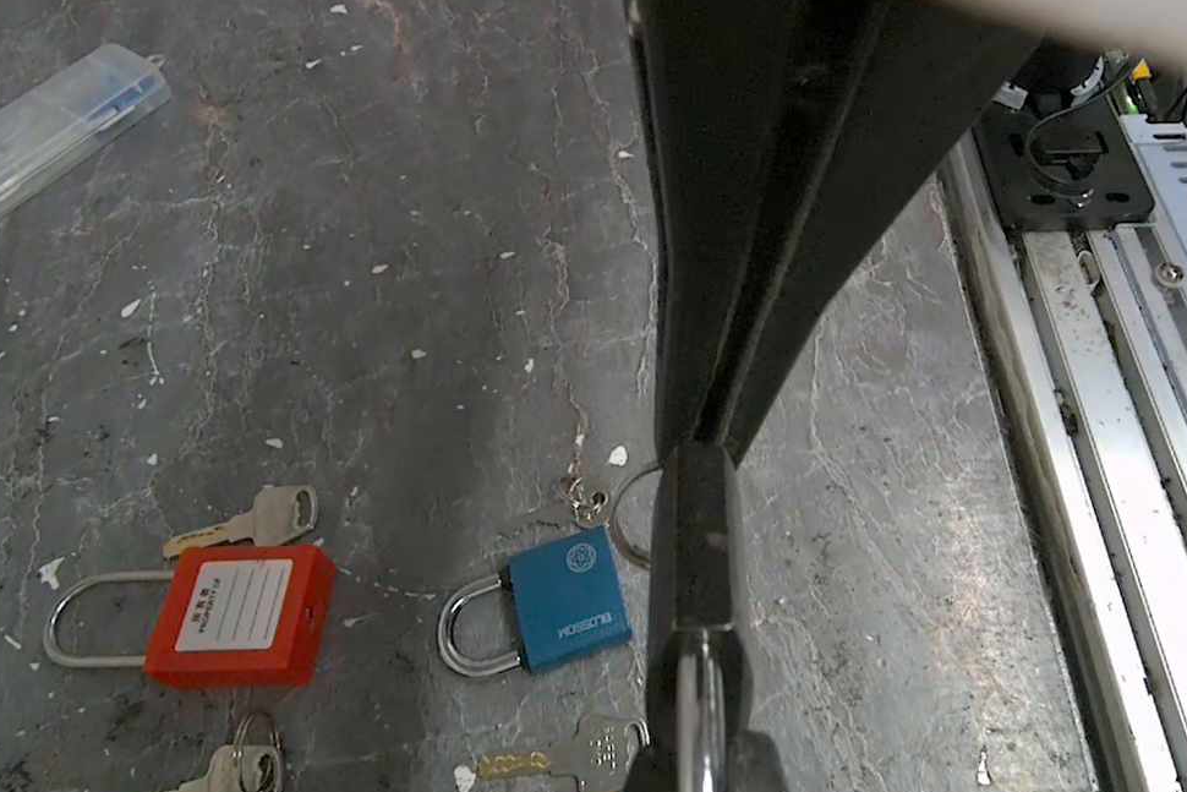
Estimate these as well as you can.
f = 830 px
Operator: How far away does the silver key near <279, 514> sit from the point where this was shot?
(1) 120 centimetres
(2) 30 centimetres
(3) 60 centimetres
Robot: 2
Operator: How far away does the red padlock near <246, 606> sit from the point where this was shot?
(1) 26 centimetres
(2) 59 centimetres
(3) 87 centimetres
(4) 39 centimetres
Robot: 1
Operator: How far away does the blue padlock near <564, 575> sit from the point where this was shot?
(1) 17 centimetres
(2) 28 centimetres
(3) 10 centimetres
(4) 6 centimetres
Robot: 2
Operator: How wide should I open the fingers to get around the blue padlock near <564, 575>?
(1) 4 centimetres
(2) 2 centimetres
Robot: 1
